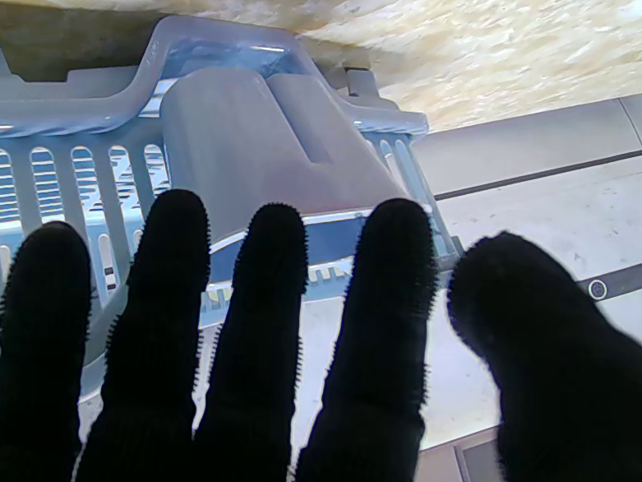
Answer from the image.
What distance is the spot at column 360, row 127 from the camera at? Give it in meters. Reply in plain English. About 0.347 metres.
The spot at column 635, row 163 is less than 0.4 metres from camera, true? No
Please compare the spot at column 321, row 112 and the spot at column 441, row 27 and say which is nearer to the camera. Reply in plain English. Looks like the spot at column 321, row 112.
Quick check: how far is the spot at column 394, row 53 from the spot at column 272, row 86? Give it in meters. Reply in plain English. It comes to 0.186 metres.
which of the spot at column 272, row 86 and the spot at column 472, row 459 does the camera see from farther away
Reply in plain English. The spot at column 472, row 459.
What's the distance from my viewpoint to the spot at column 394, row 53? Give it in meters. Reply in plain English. Somewhere near 0.399 metres.
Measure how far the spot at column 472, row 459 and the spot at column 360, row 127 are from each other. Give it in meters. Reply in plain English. Estimated: 0.540 metres.
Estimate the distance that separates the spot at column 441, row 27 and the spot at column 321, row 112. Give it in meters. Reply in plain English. Best guess: 0.187 metres.
